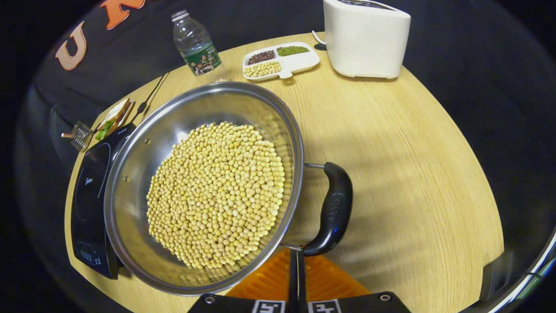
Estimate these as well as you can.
<question>From the camera, how far is the point at x=327, y=133? [centimeters] Leave out the unit.</question>
<answer>22.8</answer>
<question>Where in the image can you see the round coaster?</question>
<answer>no round coaster visible</answer>
<question>The pot at x=204, y=186 is how far from the camera? [centimeters] Leave out the unit.</question>
<answer>21.5</answer>
